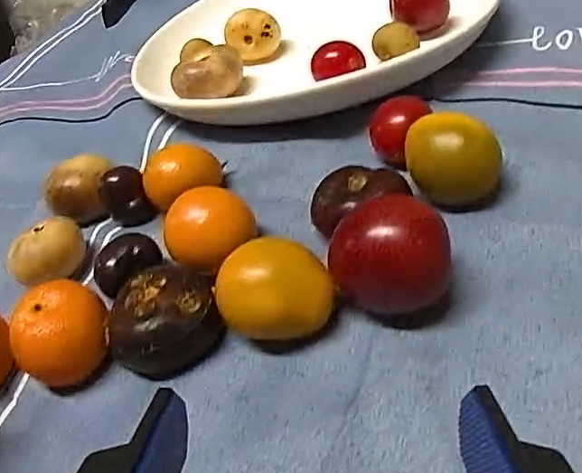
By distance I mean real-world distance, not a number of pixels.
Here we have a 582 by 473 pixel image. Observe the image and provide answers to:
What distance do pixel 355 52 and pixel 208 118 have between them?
0.09m

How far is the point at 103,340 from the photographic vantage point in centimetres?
20.9

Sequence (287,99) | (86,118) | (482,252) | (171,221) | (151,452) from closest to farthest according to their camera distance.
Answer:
(151,452) → (482,252) → (171,221) → (287,99) → (86,118)

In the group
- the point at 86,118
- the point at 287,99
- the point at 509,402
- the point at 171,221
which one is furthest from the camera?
the point at 86,118

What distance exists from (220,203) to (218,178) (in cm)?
5.2

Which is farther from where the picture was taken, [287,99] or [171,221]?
[287,99]

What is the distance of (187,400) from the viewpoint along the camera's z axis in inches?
7.51

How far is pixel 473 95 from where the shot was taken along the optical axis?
278 mm

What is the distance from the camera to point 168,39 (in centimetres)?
40.9

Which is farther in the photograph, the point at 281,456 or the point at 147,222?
the point at 147,222

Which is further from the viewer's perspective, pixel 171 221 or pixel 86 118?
pixel 86 118

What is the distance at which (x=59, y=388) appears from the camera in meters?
0.21

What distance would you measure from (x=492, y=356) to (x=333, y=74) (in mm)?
179

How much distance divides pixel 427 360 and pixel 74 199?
0.20 metres

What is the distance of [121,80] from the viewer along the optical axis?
1.321ft

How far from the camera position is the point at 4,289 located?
0.913 feet

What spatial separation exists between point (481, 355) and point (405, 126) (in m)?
0.11

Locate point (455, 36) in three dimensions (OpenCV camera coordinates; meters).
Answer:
(0.083, -0.104, 0.265)

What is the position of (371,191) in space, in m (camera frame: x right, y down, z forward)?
(0.031, -0.018, 0.215)

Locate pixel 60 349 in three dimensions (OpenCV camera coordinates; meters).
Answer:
(-0.089, 0.043, 0.198)

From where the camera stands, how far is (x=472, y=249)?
203 mm

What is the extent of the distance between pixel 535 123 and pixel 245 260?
0.16 metres

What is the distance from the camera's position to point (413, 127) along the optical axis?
0.735ft
